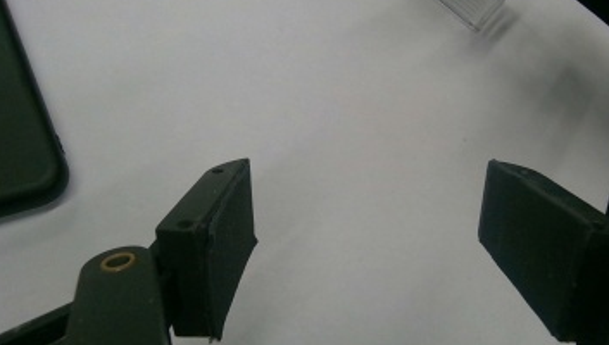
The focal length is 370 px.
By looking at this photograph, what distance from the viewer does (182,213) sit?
0.08 metres

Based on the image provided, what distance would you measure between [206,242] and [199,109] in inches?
5.07

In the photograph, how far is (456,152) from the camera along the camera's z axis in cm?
23.4

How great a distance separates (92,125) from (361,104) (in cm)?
14.2

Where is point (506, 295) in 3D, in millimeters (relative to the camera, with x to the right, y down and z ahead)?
(108, 66, 191)

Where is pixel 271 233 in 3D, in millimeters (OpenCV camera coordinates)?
(-14, 27, 168)

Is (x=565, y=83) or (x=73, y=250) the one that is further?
(x=565, y=83)

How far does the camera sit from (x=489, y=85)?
0.930 feet

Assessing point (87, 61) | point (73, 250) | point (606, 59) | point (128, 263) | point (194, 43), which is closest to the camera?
point (128, 263)

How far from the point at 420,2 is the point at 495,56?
0.08 meters

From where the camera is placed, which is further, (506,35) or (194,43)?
(506,35)

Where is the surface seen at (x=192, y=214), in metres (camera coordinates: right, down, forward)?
(-0.022, 0.008, 0.075)

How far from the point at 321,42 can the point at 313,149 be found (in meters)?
0.09

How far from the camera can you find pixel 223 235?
0.08m

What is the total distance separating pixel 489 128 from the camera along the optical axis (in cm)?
25.7

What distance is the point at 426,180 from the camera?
0.21m

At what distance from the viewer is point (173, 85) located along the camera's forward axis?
0.627 ft

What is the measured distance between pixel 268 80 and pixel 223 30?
0.136ft

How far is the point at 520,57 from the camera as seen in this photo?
320mm

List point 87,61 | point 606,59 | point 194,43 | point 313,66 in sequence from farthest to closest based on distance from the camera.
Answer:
point 606,59, point 313,66, point 194,43, point 87,61

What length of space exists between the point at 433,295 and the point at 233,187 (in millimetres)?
132

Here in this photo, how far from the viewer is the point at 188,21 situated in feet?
0.71

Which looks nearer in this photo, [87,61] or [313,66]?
[87,61]
